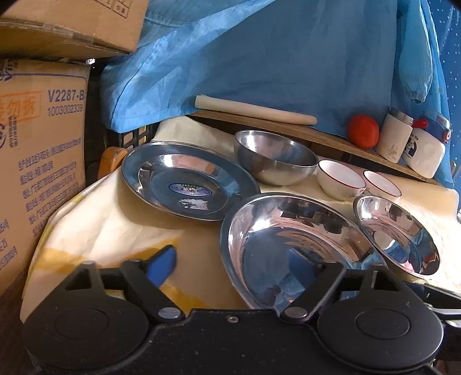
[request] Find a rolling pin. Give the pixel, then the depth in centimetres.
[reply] x=253, y=109, 34 cm
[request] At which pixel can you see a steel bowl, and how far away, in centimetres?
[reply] x=274, y=161, 25 cm
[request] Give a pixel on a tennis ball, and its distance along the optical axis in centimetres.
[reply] tennis ball not found
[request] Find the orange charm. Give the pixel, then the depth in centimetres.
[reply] orange charm not found
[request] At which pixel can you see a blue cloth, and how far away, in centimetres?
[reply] x=259, y=58, 32 cm
